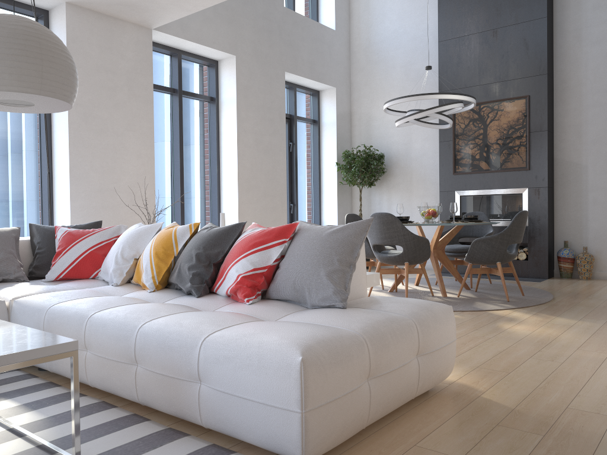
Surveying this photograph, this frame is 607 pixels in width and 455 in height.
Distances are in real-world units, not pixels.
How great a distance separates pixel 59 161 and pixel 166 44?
83.2 inches

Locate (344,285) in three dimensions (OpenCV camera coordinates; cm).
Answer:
(19, 27, 246)

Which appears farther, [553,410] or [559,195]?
[559,195]

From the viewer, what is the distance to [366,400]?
6.47ft

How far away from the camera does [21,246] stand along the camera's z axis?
13.0ft

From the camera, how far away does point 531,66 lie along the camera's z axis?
6.94 metres

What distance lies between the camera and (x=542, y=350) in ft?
10.8

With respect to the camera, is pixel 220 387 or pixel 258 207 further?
pixel 258 207

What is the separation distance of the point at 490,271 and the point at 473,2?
13.6ft

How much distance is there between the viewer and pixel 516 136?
7.07 metres

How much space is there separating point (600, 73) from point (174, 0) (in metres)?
5.30

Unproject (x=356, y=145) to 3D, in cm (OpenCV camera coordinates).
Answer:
(91, -141, 905)

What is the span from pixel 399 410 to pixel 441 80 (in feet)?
20.9

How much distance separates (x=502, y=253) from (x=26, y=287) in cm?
412

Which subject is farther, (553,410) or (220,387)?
(553,410)

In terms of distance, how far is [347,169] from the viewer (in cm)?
839

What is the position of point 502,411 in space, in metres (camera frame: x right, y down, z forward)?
(0.87, 0.80, 2.29)

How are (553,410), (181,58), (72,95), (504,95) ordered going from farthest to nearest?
1. (504,95)
2. (181,58)
3. (72,95)
4. (553,410)

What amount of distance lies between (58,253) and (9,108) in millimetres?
1249

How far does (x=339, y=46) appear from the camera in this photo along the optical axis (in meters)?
8.82

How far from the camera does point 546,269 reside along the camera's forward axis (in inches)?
271

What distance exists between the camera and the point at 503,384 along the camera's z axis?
2657mm

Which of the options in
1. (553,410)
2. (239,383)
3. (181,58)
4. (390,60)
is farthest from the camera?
(390,60)
